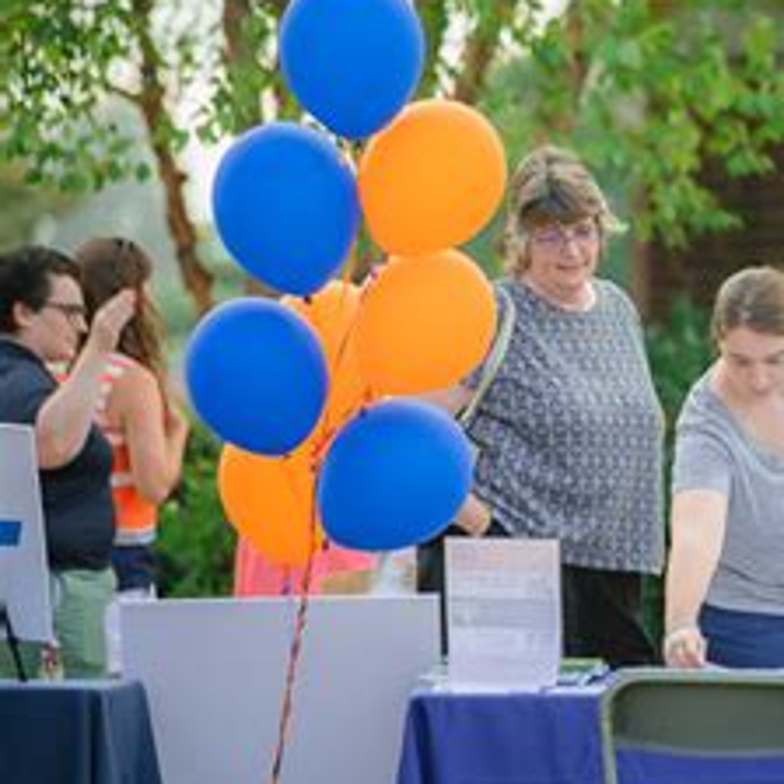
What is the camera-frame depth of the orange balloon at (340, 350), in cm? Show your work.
Opposite edges: (328, 283), (340, 427)
Physical size parallel to the image plane: about 30.6 cm
Apparent size = sqrt((340 - 328)^2 + (427 - 283)^2) = 144 px
Focal length: about 5170 px
Depth = focal length * physical size / apparent size = 5170 * 30.6 / 144 = 1098.6 cm
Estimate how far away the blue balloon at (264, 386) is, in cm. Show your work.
Opposite edges: (255, 297), (255, 454)
Physical size parallel to the image plane: about 31.6 cm
Apparent size = 454 - 297 = 157 px
Depth = focal length * physical size / apparent size = 5170 * 31.6 / 157 = 1040.6 cm
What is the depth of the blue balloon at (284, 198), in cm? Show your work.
Opposite edges: (286, 122), (286, 295)
Physical size parallel to the image plane: about 34.9 cm
Apparent size = 295 - 122 = 173 px
Depth = focal length * physical size / apparent size = 5170 * 34.9 / 173 = 1043.0 cm
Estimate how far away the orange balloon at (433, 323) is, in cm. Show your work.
Opposite edges: (424, 255), (424, 394)
Physical size parallel to the image plane: about 28.8 cm
Apparent size = 394 - 255 = 139 px
Depth = focal length * physical size / apparent size = 5170 * 28.8 / 139 = 1071.2 cm
